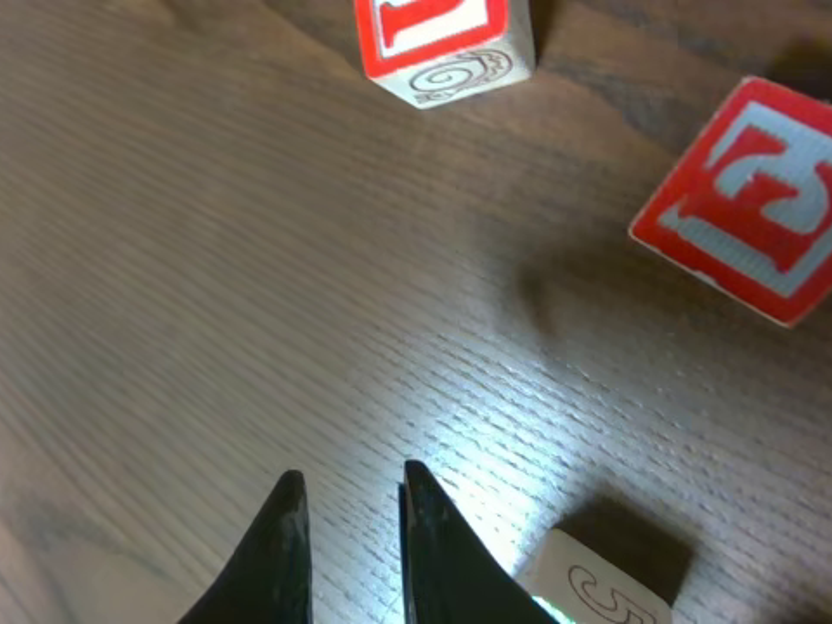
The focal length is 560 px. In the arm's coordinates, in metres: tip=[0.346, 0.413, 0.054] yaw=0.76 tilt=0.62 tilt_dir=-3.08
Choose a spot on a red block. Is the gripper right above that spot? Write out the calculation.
Red block: pixel (770, 210)
Spot straight below the gripper: (450, 433)
Error right in the image ≈ 0.062 m
Error up in the image ≈ 0.050 m
Image right, in the arm's axes = (cos(yaw), sin(yaw)) = (cos(0.76), sin(0.76)) = (0.725, 0.689)
Image up, in the arm's axes = (-sin(yaw), cos(yaw)) = (-0.689, 0.725)
Move = error right × image right + error up × image up = 0.062 × (0.725, 0.689) + 0.050 × (-0.689, 0.725) = (0.010, 0.079) m
Target = tip + move = (0.346, 0.413) + (0.010, 0.079) = (0.356, 0.492) m
Length of the move = √(0.010² + 0.079²) = 0.080 m
Lined up (within 0.02 m)? 0.080 ≥ 0.02, so no
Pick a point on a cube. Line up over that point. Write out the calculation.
Cube: pixel (446, 49)
Spot straight below the gripper: (450, 433)
Error right in the image ≈ 0.010 m
Error up in the image ≈ 0.084 m
Image right, in the arm's axes = (cos(yaw), sin(yaw)) = (cos(0.76), sin(0.76)) = (0.725, 0.689)
Image up, in the arm's axes = (-sin(yaw), cos(yaw)) = (-0.689, 0.725)
Move = error right × image right + error up × image up = 0.010 × (0.725, 0.689) + 0.084 × (-0.689, 0.725) = (-0.051, 0.068) m
Target = tip + move = (0.346, 0.413) + (-0.051, 0.068) = (0.295, 0.481) m
Length of the move = √((-0.051)² + 0.068²) = 0.085 m
Lined up already (within 0.02 m)? 0.085 ≥ 0.02, so no
